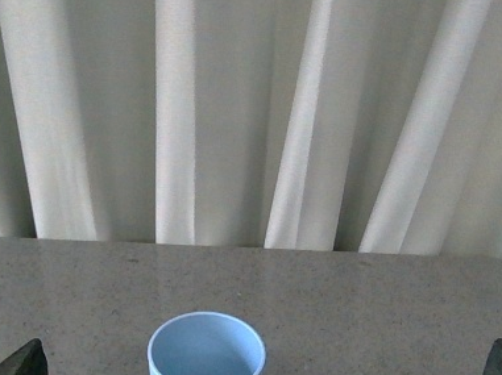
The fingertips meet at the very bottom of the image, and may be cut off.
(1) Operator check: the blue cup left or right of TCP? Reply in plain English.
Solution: Going by the photo, left.
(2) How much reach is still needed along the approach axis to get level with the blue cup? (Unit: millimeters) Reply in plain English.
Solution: It's 227 millimeters.
